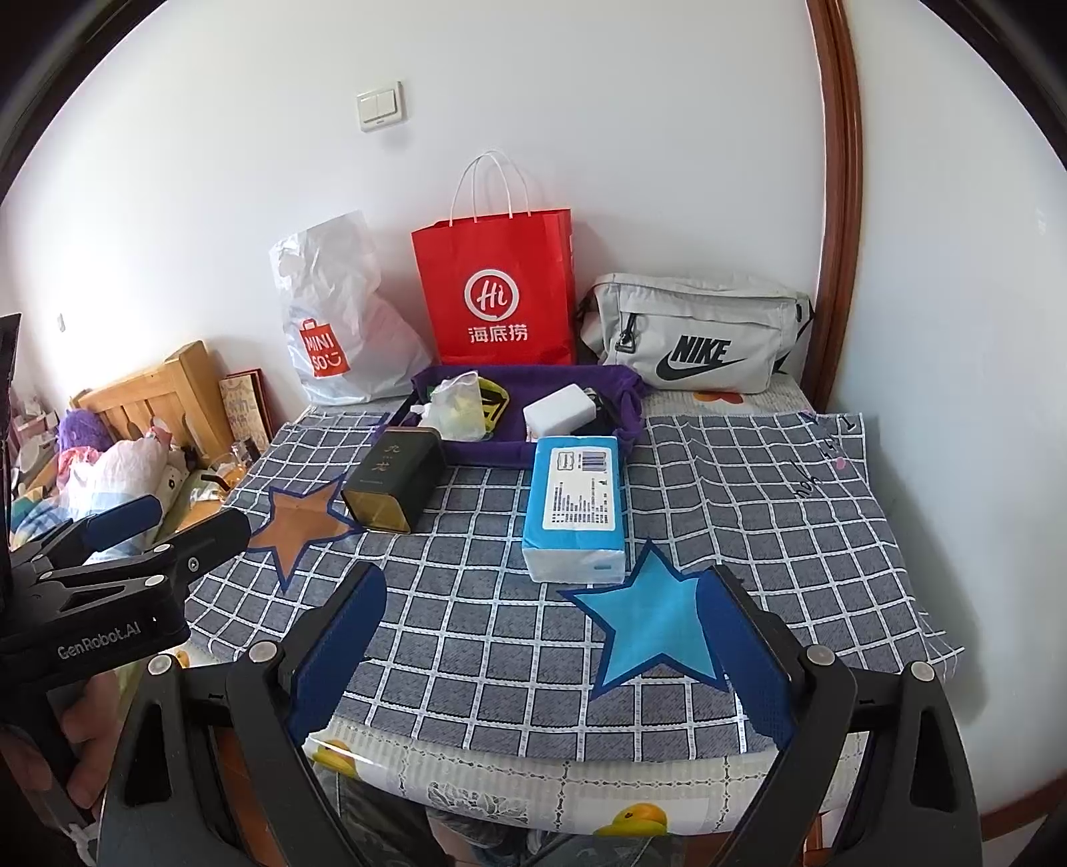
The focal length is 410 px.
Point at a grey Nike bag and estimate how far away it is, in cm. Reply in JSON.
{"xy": [691, 335], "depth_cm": 57.1}
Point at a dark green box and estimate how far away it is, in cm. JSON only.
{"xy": [387, 492], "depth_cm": 40.1}
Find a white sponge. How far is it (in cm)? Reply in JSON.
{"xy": [568, 407], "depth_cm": 51.4}
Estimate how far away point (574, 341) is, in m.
0.65
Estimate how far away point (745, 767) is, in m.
0.21
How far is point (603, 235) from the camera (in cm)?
62.5
